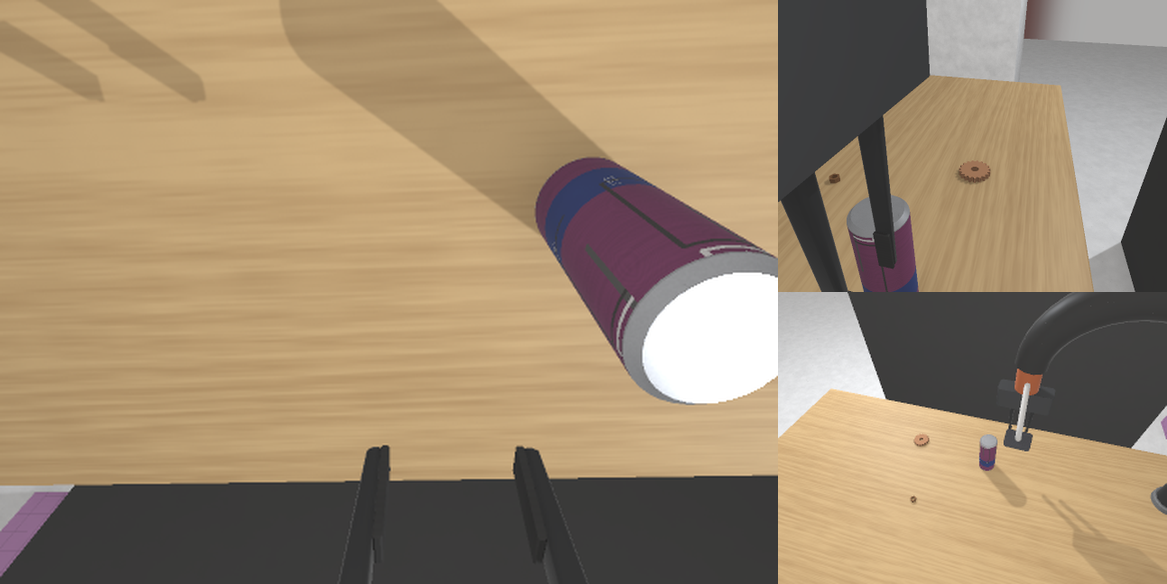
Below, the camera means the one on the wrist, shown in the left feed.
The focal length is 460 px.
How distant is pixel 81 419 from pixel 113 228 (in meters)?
0.161

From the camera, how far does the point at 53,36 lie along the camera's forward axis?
228mm

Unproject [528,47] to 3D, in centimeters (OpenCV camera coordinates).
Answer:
(6.6, -11.6, 21.3)

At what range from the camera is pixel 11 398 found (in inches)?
13.42

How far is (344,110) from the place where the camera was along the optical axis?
23.3 cm

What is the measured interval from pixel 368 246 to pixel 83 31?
0.169m

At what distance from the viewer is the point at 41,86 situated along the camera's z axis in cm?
23.9

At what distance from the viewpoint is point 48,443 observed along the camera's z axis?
0.359 metres

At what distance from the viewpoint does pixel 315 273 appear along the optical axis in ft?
0.908

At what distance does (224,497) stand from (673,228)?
79.9 centimetres

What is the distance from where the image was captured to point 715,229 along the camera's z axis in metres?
0.134

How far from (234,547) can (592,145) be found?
71.5 cm

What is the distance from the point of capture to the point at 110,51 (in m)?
0.229

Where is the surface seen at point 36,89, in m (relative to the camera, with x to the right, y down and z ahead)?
(-0.175, -0.101, 0.240)

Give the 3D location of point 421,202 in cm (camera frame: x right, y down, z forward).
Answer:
(1.9, -4.9, 25.2)

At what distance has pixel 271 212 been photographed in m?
0.261
